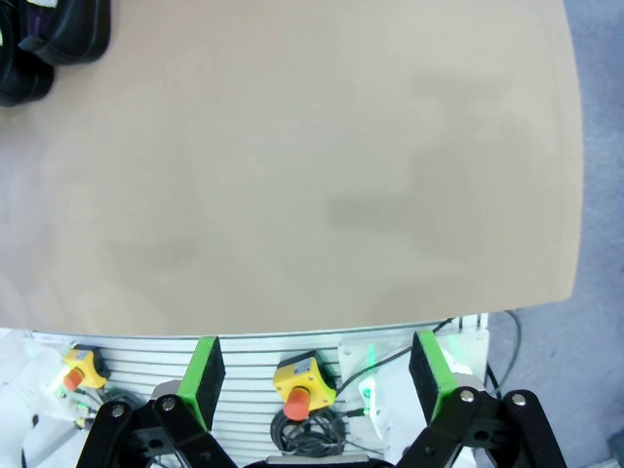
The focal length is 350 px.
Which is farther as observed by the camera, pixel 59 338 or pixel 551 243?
pixel 59 338

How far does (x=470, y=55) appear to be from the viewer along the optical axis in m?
0.266

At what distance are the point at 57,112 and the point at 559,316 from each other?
5.759ft

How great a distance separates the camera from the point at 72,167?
354mm

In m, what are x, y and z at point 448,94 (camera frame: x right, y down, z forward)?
(0.124, -0.131, 0.282)

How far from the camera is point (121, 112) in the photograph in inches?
12.79

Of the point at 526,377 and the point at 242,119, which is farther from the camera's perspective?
the point at 526,377

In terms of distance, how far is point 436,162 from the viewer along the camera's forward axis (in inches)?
11.99

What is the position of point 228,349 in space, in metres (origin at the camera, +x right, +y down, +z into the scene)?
(-0.143, 0.189, 0.585)

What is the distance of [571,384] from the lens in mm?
1378

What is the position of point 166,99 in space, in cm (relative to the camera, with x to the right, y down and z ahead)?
(-14.5, -14.1, 31.5)

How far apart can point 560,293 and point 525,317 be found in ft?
3.862

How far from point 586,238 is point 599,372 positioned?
85.5cm

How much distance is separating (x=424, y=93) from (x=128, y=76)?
298mm

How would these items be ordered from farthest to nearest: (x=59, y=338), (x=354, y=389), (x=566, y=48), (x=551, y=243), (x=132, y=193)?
(x=59, y=338)
(x=354, y=389)
(x=132, y=193)
(x=551, y=243)
(x=566, y=48)

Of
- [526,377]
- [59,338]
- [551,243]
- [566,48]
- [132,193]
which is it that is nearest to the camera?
[566,48]

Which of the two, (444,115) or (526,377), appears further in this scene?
(526,377)

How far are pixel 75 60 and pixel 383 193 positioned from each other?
35.1 centimetres

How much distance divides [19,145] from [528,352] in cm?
182.8

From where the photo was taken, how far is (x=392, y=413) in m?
0.427

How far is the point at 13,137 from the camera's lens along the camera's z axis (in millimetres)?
352

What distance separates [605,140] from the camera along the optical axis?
3.271ft

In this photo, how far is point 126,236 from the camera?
0.374 m
